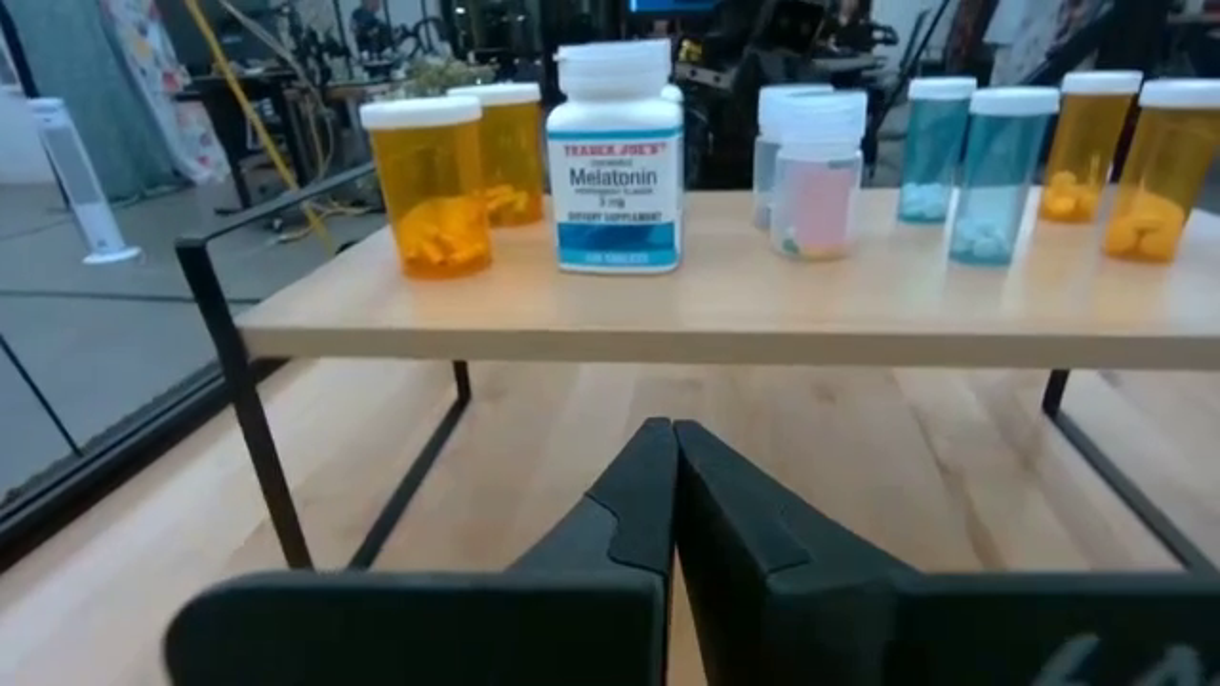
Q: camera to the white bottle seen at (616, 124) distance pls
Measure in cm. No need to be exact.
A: 22 centimeters
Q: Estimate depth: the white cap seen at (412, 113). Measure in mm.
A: 223 millimeters
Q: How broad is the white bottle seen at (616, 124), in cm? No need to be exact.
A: 5 centimeters
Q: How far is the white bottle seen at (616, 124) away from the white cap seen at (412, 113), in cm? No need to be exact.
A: 7 centimeters
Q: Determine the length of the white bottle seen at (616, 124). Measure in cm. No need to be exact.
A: 8 centimeters
